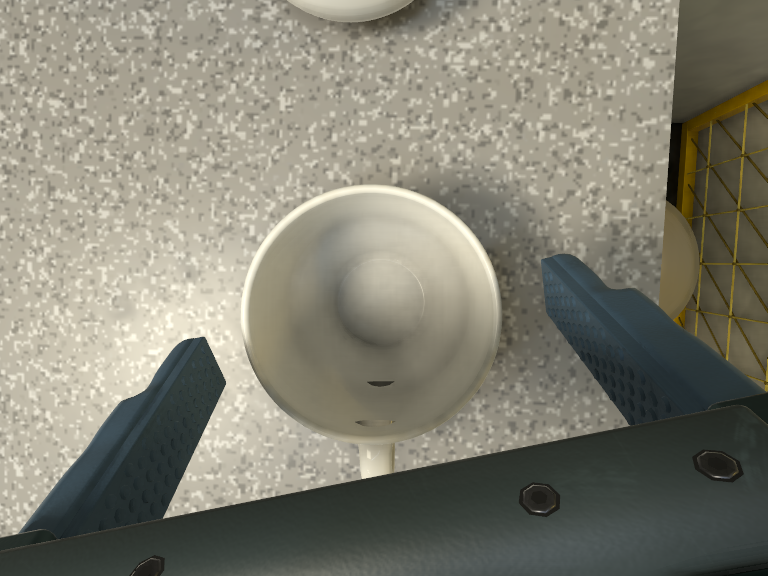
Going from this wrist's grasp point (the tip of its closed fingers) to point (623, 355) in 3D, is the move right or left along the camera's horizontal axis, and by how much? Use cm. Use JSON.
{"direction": "right", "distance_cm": 5.4}

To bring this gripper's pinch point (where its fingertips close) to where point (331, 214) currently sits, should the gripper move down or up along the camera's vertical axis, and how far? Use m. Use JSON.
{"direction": "up", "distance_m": 0.039}

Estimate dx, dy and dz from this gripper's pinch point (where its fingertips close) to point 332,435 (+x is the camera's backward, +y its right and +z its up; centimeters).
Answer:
(-0.4, -1.5, -3.8)

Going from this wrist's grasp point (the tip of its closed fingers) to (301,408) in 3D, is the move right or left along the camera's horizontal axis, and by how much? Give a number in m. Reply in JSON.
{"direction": "left", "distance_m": 0.026}

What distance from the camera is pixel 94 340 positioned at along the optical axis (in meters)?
0.226

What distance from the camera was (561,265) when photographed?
0.135 meters

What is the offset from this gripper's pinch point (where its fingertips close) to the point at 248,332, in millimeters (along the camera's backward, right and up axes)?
(-4, -43, -3)

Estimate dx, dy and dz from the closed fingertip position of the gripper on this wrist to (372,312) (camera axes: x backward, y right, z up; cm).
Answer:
(-5.6, -0.2, 0.1)

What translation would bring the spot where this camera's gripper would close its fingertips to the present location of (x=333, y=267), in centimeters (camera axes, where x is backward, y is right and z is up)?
(-5.0, -1.9, 2.1)

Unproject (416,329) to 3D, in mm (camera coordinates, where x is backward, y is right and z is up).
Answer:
(-207, 15, -19)

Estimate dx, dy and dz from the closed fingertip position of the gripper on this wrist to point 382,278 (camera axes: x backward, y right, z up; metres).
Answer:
(-0.055, 0.002, 0.016)

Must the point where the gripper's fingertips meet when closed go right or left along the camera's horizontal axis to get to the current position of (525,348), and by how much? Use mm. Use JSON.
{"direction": "right", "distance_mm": 68}

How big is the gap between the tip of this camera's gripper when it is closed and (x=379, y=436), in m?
0.039

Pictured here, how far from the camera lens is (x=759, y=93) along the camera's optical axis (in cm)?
82.1

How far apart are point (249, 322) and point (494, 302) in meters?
0.083

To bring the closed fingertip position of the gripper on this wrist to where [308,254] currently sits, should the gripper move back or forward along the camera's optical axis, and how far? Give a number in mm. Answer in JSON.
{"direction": "forward", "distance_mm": 37}

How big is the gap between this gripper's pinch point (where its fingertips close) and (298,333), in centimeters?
5.2

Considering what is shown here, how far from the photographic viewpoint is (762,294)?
831 mm

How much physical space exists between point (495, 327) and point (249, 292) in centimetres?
8.3

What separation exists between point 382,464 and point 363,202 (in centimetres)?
9.2
